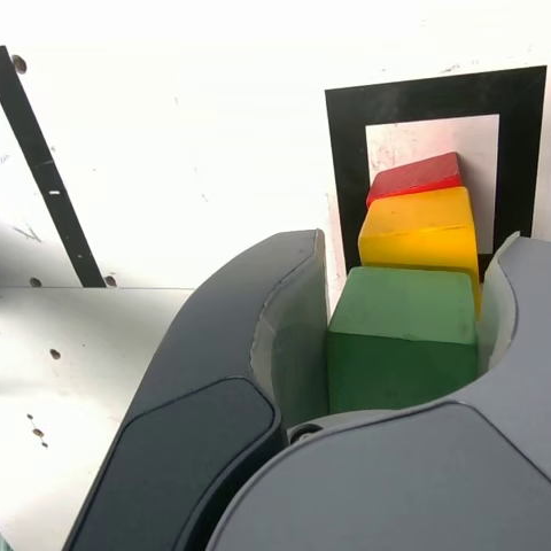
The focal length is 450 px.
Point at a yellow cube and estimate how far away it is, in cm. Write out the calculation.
Location: (417, 230)
Edge pixels: (362, 261), (475, 249)
Size in the image = √((475 − 362)² + (261 − 249)²) = 114 px
Real size ≈ 3.9 cm
Distance from the camera = focal length × real size ÷ size in the image = 450 × 3.9 ÷ 114 = 15.4 cm
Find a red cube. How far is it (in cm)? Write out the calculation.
Location: (435, 172)
Edge pixels: (370, 189), (459, 168)
Size in the image = √((459 − 370)² + (189 − 168)²) = 91 px
Real size ≈ 3.9 cm
Distance from the camera = focal length × real size ÷ size in the image = 450 × 3.9 ÷ 91 = 19.3 cm
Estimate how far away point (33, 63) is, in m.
0.240
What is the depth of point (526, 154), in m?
0.208
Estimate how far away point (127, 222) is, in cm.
27.7
